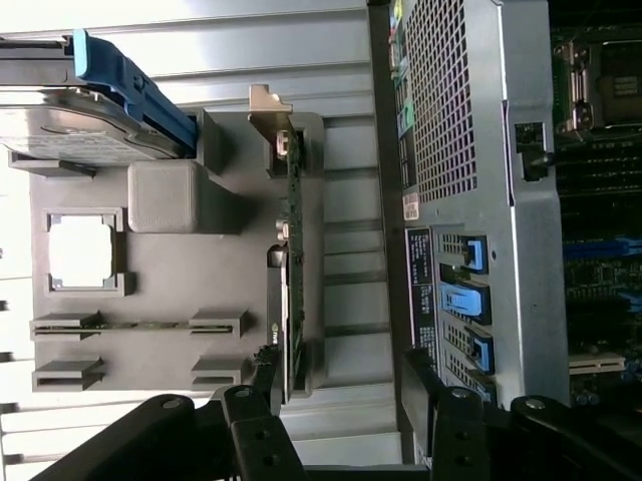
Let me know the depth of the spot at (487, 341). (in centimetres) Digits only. 15.6
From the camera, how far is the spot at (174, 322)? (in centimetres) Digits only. 29.4
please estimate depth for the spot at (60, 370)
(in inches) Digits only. 10.8
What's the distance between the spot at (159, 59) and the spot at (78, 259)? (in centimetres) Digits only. 16.0
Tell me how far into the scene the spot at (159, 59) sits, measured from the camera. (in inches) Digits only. 11.7
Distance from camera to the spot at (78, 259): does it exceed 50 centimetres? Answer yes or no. No
